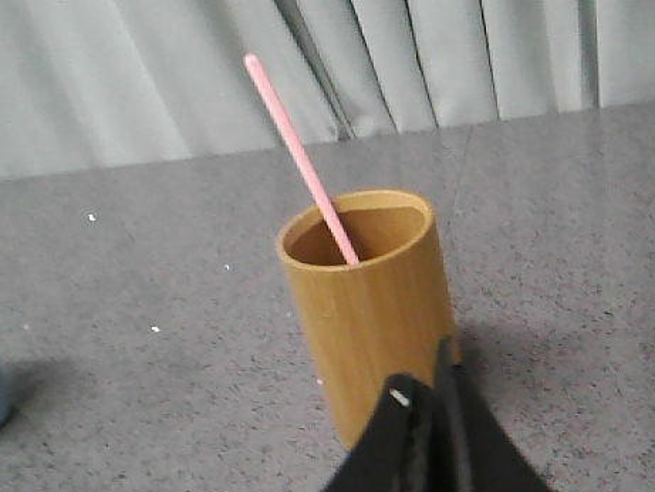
[request] to point at the pale pink chopstick how must the gripper move in left right and up down
[reply] 0.080 m left; 0.005 m up
[request] How far must you still advance to be level with the pale pink chopstick?
[reply] ~0.270 m
